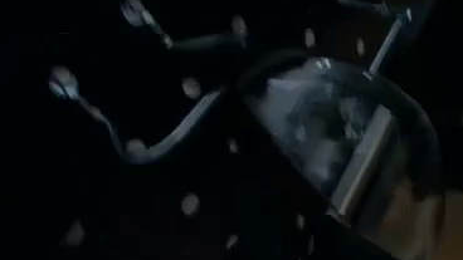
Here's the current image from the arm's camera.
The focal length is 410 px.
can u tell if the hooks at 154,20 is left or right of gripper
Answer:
Should be left.
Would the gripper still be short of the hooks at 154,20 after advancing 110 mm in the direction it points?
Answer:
no
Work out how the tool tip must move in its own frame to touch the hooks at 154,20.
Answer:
It's 46 mm to the left, 54 mm up and 46 mm forward in the gripper's frame.
